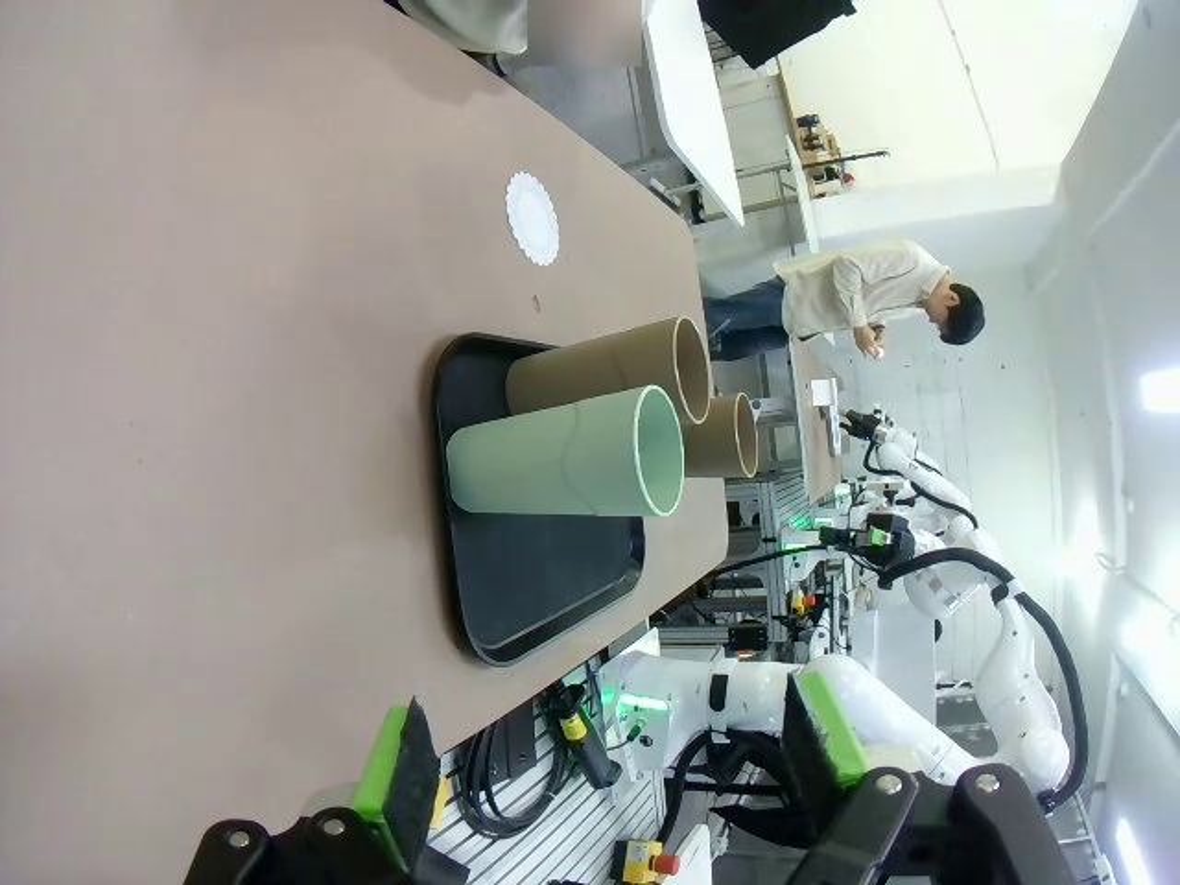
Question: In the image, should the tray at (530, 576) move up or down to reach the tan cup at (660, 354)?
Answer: up

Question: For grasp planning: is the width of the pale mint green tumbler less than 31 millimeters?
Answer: no

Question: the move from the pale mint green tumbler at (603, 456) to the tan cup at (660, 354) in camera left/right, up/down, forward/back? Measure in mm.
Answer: right 43 millimeters, then up 73 millimeters, then forward 78 millimeters

